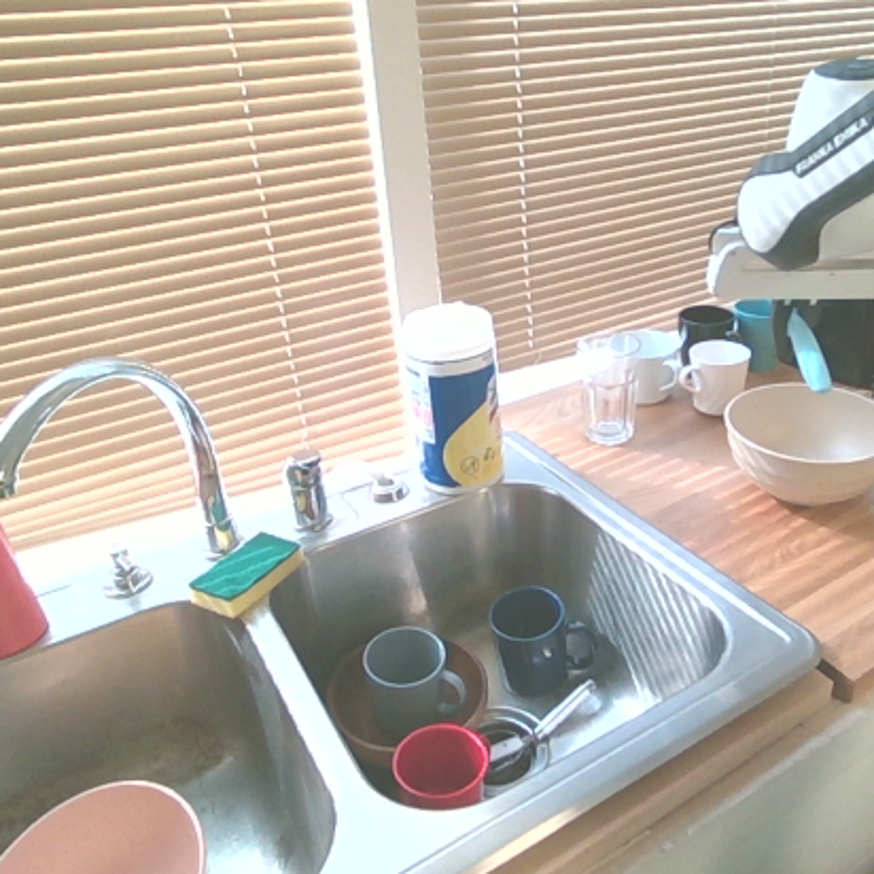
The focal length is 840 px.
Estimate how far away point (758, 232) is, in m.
0.688
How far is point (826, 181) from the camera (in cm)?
61.2
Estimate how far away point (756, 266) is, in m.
0.861
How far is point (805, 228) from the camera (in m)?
0.649
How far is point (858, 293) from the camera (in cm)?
87.7
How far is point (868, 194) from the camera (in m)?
0.592
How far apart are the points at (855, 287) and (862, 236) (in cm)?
20.7
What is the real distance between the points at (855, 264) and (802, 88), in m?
0.205
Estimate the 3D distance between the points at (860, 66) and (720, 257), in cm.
21.7
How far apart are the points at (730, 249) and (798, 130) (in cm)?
13.7
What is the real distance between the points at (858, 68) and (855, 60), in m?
0.028
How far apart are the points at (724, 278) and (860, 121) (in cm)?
31.1
